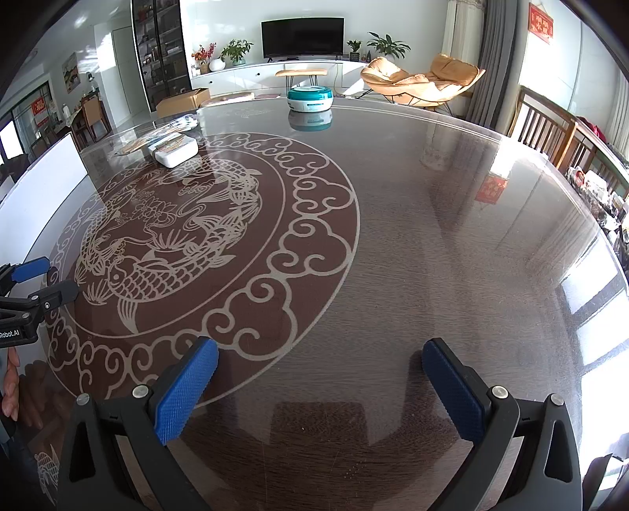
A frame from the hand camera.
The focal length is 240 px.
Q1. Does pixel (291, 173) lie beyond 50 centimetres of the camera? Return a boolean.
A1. False

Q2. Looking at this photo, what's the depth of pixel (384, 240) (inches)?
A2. 6 inches.

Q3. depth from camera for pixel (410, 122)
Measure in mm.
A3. 315 millimetres.

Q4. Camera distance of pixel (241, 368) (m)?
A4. 0.11 metres.

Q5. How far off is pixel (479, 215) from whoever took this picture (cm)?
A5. 18 centimetres.

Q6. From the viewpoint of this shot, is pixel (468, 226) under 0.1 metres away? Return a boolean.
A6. False

